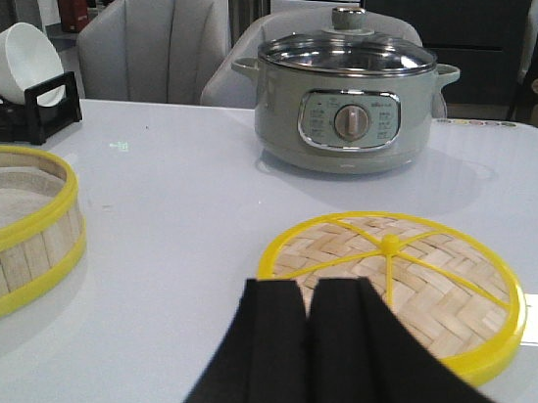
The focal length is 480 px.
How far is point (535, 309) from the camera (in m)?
0.404
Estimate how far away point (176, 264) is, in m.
0.439
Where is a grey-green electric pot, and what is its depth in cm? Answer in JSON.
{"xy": [346, 92], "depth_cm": 55.0}
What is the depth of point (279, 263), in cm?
40.7
